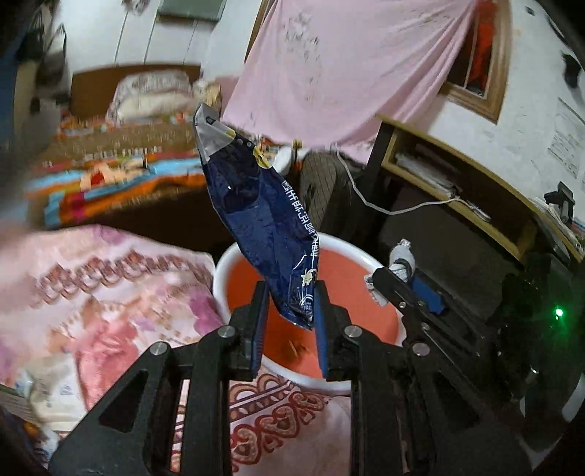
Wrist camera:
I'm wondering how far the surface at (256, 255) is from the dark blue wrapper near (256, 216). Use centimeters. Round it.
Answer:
Roughly 2 centimeters in a straight line.
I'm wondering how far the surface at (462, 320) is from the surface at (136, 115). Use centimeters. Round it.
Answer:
Roughly 198 centimeters in a straight line.
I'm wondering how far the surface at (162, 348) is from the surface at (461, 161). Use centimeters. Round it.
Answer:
Roughly 82 centimeters in a straight line.
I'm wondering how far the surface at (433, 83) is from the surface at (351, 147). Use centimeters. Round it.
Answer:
Roughly 50 centimeters in a straight line.
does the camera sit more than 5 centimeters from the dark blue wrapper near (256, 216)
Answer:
yes
